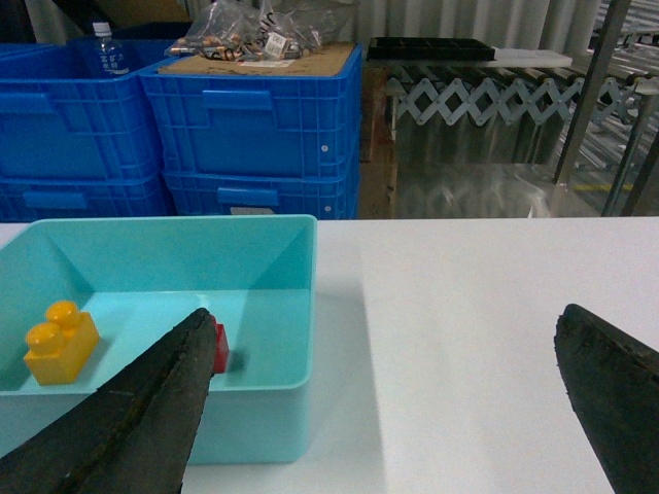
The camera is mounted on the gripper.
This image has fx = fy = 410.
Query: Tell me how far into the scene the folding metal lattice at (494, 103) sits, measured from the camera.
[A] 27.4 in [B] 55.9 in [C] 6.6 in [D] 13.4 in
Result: [B]
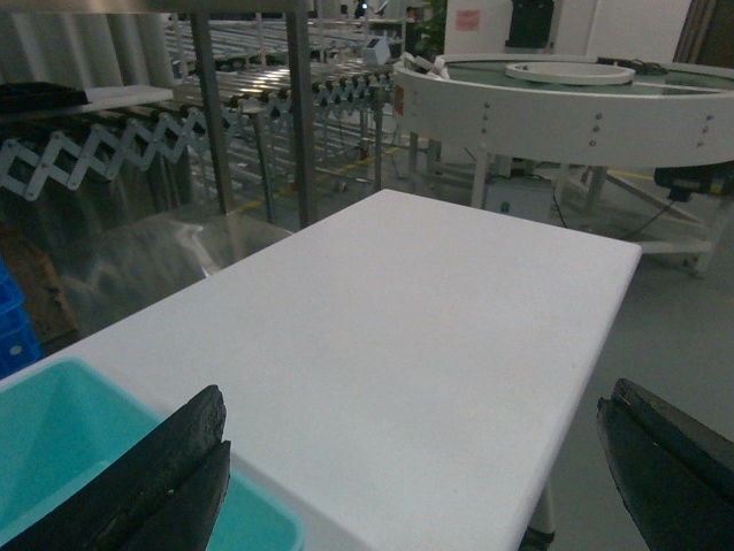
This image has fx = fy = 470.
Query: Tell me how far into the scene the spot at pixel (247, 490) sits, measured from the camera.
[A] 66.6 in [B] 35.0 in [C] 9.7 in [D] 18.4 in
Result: [C]
